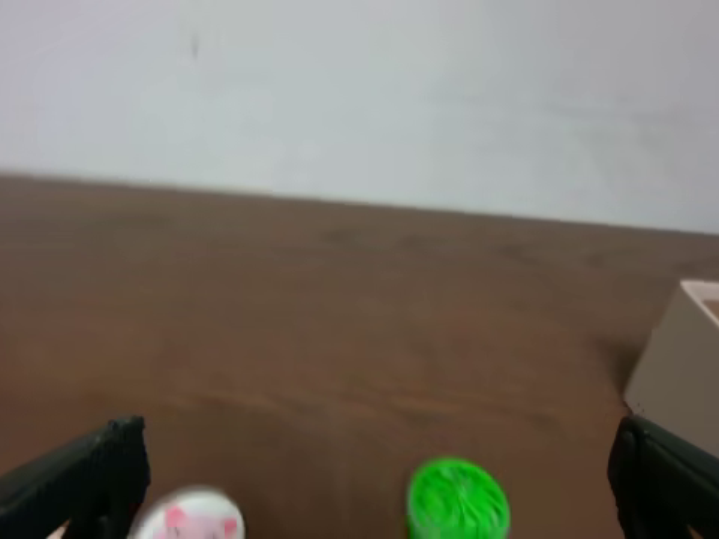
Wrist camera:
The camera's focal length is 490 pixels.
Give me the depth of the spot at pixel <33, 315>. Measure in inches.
15.1
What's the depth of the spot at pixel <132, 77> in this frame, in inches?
21.4
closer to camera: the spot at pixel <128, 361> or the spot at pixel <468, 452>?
spot at pixel <468, 452>
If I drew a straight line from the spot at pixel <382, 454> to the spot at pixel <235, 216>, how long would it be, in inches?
13.7
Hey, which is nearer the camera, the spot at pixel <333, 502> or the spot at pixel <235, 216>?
spot at pixel <333, 502>
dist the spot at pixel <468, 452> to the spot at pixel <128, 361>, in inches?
9.5
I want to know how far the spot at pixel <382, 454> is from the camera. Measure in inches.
11.7
